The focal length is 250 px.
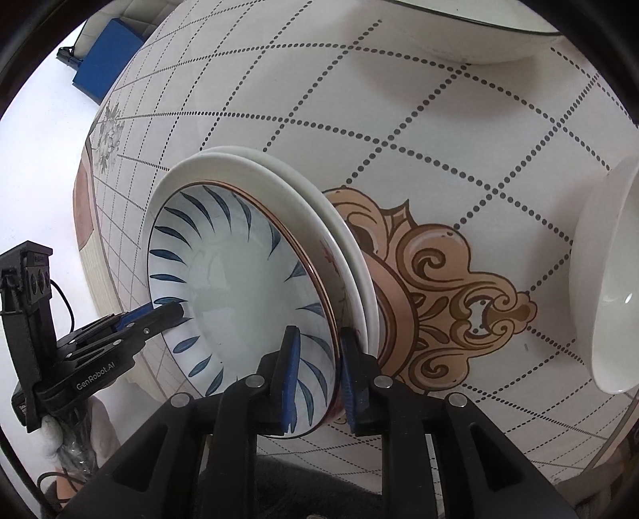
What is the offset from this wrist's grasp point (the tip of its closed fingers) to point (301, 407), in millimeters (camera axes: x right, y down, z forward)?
(-12, 57, 22)

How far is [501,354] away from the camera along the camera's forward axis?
0.387ft

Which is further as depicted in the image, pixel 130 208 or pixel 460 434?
pixel 130 208

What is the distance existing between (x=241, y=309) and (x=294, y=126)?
0.429 ft

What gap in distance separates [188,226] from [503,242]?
199mm

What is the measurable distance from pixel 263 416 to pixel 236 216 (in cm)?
11.4

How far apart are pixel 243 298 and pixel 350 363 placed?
105mm

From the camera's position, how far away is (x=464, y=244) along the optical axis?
0.11m

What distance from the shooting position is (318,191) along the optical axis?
0.344 ft

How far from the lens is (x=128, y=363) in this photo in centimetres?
12.0

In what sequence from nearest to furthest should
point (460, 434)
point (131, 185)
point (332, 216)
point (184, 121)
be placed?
point (460, 434) → point (332, 216) → point (184, 121) → point (131, 185)

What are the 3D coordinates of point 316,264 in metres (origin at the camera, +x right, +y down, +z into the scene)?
(-0.001, -0.003, 0.106)

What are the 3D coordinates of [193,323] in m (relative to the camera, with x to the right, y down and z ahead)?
(-0.113, 0.047, 0.201)

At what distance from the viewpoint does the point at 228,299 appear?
177 millimetres

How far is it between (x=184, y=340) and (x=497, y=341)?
247mm

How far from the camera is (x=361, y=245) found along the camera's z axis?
139 millimetres

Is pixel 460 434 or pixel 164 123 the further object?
pixel 164 123

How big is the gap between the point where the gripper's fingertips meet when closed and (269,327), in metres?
0.05

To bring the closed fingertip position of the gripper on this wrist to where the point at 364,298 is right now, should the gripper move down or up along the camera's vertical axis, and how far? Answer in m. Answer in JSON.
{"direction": "up", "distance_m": 0.024}

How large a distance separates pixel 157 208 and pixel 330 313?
0.14 metres

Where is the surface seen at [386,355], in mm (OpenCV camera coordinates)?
(46, 57, 155)

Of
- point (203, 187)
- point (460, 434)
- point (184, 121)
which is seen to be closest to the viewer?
point (460, 434)

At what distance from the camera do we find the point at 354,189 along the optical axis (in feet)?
0.43

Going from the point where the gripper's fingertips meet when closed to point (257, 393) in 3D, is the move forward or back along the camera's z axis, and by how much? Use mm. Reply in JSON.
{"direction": "back", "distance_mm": 58}

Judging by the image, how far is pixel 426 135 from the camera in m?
0.10

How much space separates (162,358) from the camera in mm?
349

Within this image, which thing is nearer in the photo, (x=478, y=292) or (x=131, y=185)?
(x=478, y=292)
